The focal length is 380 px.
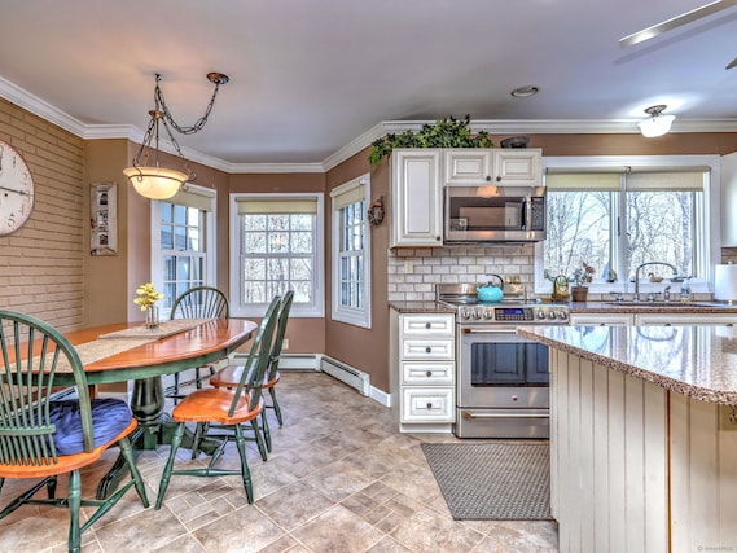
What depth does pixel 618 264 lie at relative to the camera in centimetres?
345

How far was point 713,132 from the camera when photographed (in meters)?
3.37

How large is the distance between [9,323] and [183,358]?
190 cm

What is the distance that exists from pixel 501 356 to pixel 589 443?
130cm

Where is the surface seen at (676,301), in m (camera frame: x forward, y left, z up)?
(3.28, -2.56, -0.21)

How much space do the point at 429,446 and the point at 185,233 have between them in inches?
124

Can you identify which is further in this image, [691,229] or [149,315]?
[691,229]

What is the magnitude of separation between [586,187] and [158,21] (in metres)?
3.38

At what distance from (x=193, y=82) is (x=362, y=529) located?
2.82 meters

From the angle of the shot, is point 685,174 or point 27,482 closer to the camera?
point 27,482

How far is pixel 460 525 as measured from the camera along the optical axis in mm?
1760

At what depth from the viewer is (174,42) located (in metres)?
2.05

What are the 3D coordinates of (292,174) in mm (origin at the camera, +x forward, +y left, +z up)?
(4356, 899, 1189)

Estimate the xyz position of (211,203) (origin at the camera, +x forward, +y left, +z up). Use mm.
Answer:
(4119, 1751, 805)

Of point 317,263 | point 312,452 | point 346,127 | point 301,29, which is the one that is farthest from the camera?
point 317,263

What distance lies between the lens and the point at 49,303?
287 cm

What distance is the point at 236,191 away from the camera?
4.32 metres

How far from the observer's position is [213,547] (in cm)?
155

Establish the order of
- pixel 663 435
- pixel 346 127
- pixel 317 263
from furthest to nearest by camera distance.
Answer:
pixel 317 263 → pixel 346 127 → pixel 663 435

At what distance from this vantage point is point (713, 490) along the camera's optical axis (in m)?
1.00

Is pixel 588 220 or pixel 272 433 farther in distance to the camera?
pixel 588 220

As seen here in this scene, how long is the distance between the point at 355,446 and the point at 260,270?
2.56 m

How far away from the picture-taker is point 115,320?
318cm
